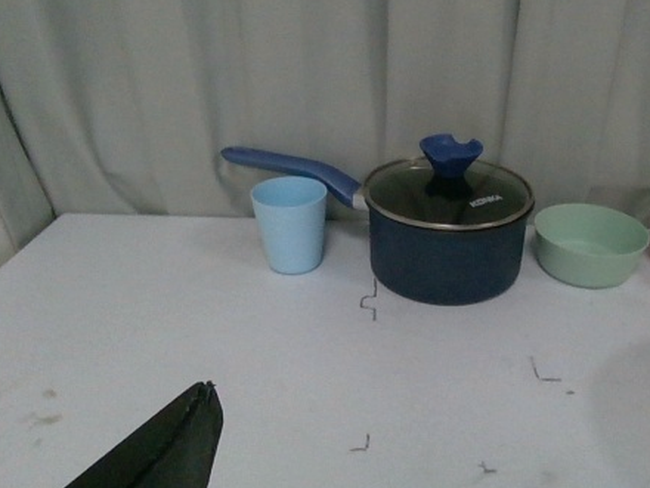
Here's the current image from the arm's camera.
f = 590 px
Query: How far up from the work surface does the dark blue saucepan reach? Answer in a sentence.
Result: It stands 137mm high.
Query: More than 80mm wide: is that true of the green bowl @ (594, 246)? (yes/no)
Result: Yes.
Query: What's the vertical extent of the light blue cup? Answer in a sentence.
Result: Its top is 88mm up.
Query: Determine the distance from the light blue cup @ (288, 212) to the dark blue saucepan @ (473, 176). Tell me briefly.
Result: Straight line: 187mm.
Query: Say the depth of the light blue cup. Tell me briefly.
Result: Roughly 569mm from the viewpoint.
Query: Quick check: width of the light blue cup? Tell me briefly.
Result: Maybe 65mm.
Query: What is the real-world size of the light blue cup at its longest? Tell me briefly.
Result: 103mm or so.
